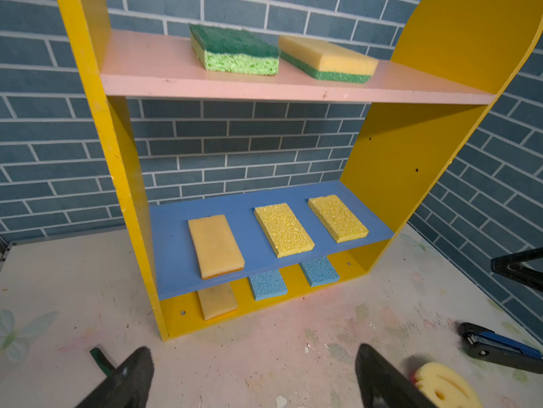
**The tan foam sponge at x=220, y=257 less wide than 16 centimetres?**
Yes.

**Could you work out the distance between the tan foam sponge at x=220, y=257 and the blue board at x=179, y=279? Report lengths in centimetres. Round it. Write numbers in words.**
Seven centimetres.

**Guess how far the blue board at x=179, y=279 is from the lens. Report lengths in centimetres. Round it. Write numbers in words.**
Thirty-six centimetres.

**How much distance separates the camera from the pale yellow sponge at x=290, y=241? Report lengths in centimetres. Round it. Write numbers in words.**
Forty-two centimetres.

